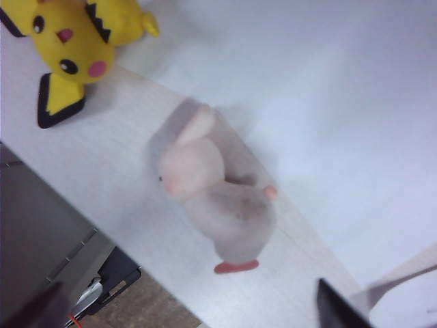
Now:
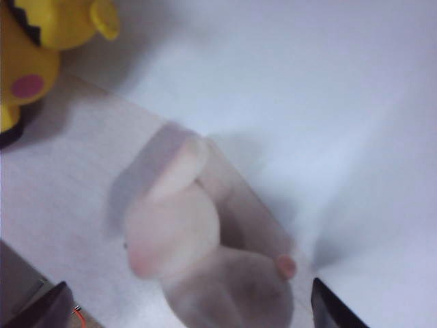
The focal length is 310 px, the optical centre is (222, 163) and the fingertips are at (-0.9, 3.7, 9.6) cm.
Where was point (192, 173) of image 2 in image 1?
[206, 127]
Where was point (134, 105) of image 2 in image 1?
[162, 87]
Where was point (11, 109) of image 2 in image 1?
[79, 87]
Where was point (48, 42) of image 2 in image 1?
[114, 40]
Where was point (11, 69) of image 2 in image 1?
[88, 57]
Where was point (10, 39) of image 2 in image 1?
[89, 37]
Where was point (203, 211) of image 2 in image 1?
[214, 152]
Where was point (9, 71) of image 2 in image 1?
[86, 58]
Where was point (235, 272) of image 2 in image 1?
[236, 192]
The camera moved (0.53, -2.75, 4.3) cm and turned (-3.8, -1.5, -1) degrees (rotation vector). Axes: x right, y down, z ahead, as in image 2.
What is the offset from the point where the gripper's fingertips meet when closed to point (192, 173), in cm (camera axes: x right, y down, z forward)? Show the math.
In image 1: (206, 127)
Lens distortion: small
Without the rotation = (206, 127) rotated by (3.8, 1.5, 1) degrees = (215, 106)
Shift in y = 106 − 173 = -67 px
Pixels from centre = 106 − 163 = -57 px
Depth = (focal length × move down − pixels from centre × move ahead) / shift = (310 × (-2.75) − (-57) × 4.3) / (-67) = (-852.5 − (-245.1)) / (-67) = -607.4 / (-67) = 9.1 cm
Right of the camera = (x − centre x) × depth / focal length = (192 − 222) × 9.1 / 310 = -0.9 cm
Down from the camera = (y − centre y) × depth / focal length = (173 − 163) × 9.1 / 310 = 0.3 cm
Offset = (right, down, depth) − fingertips = (-0.9, 0.3, 9.1) − (-0.9, 3.7, 9.6) = (0.0, -3.4, -0.5) cm
Would closing now pinch that exact spot? no
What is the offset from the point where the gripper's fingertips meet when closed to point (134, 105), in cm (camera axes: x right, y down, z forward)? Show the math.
In image 1: (162, 87)
Lens distortion: small
Without the rotation = (162, 87) rotated by (3.8, 1.5, 1) degrees = (171, 64)
Shift in y = 64 − 105 = -41 px
Pixels from centre = 64 − 163 = -99 px
Depth = (focal length × move down − pixels from centre × move ahead) / shift = (310 × (-2.75) − (-99) × 4.3) / (-41) = (-852.5 − (-425.7)) / (-41) = -426.8 / (-41) = 10.4 cm
Right of the camera = (x − centre x) × depth / focal length = (134 − 222) × 10.4 / 310 = -3.0 cm
Down from the camera = (y − centre y) × depth / focal length = (105 − 163) × 10.4 / 310 = -1.9 cm
Offset = (right, down, depth) − fingertips = (-3.0, -1.9, 10.4) − (-0.9, 3.7, 9.6) = (-2.1, -5.6, 0.8) cm
Would closing now pinch that exact spot? no
